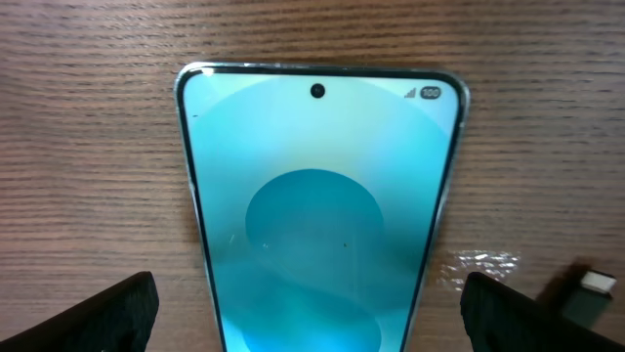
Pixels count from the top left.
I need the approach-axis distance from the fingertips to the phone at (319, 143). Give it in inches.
Roughly 0.3 in.
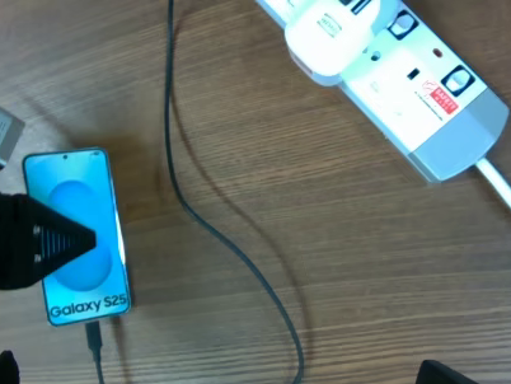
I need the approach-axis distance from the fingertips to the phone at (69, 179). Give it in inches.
Roughly 10.1 in.
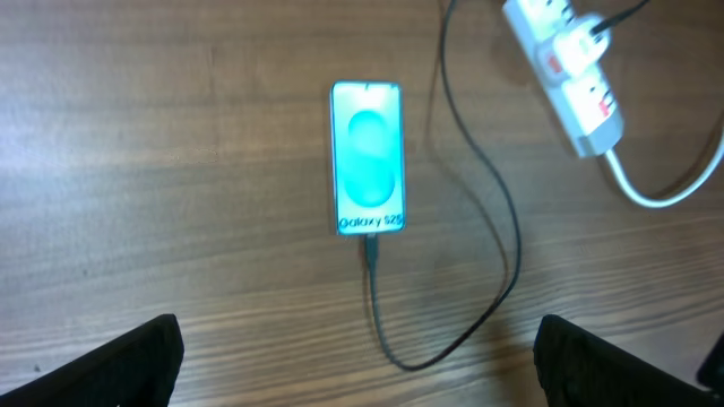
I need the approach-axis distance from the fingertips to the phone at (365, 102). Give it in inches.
Roughly 11.4 in.
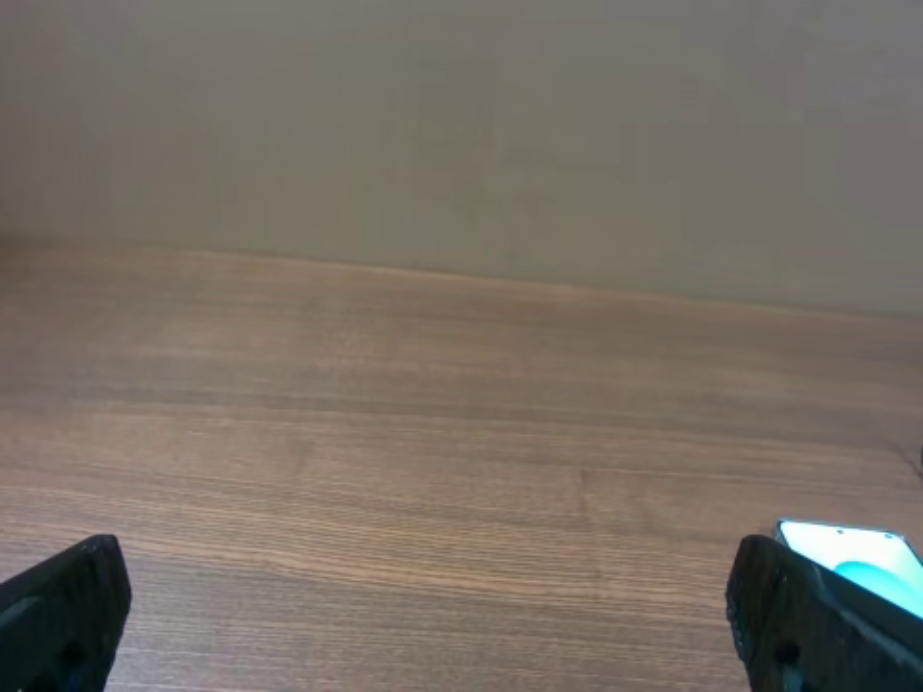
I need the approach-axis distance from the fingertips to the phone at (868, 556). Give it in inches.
Roughly 6.9 in.
